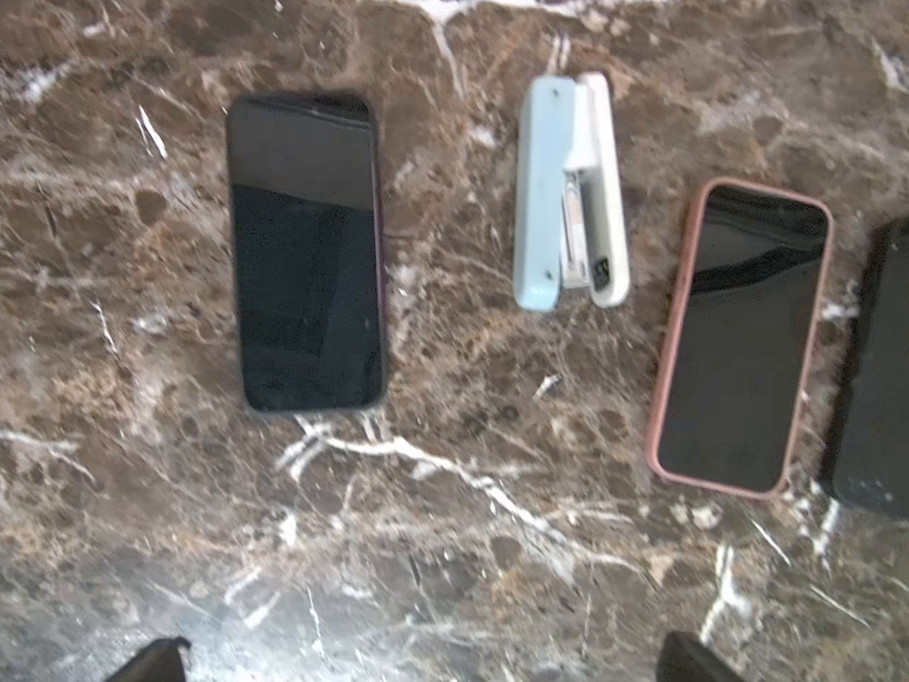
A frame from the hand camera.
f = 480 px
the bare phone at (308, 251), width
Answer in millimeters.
74 mm
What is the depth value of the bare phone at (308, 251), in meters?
0.241 m
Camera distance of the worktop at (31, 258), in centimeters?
24.2 cm
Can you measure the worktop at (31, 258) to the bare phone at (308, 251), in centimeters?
13.9 cm
